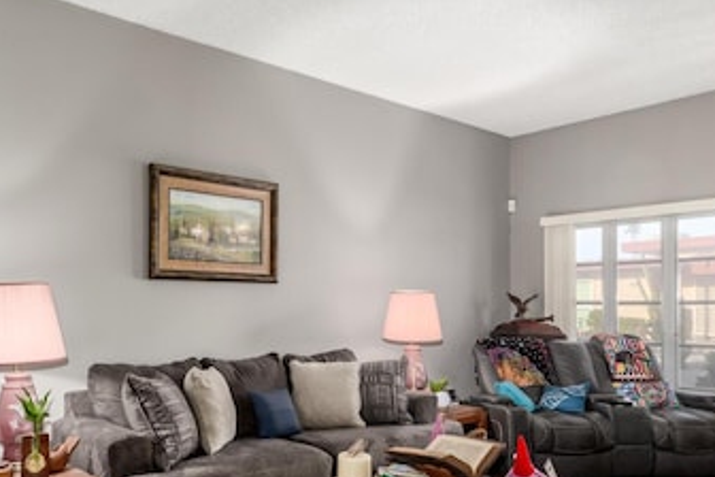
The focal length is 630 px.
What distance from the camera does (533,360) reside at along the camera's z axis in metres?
5.17

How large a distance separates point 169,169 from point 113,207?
417 millimetres

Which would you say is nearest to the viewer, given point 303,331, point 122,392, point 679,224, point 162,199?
point 122,392

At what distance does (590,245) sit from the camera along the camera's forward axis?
20.2 ft

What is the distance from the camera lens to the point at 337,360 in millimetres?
4263

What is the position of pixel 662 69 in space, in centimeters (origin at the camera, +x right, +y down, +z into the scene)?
(210, -116, 494)

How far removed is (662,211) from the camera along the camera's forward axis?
5.62 m

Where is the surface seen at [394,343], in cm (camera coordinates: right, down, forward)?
(26, 80, 479)

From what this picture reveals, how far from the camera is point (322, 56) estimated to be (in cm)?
436

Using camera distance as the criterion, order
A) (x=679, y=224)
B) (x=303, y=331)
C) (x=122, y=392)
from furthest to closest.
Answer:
1. (x=679, y=224)
2. (x=303, y=331)
3. (x=122, y=392)

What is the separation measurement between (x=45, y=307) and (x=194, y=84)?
1870mm

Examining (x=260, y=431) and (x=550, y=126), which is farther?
(x=550, y=126)

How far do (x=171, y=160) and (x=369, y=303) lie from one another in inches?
79.3

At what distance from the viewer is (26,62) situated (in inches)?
127

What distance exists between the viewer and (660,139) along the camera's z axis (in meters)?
5.73

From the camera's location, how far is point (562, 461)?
4.46 meters

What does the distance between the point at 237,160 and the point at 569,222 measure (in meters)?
3.35

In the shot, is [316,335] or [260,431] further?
[316,335]

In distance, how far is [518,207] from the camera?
21.6 ft

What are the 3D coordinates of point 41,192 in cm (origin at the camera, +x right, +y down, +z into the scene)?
(-170, -25, 324)

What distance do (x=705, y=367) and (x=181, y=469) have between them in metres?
4.45

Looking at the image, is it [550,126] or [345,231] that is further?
[550,126]

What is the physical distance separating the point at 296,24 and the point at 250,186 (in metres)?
1.04
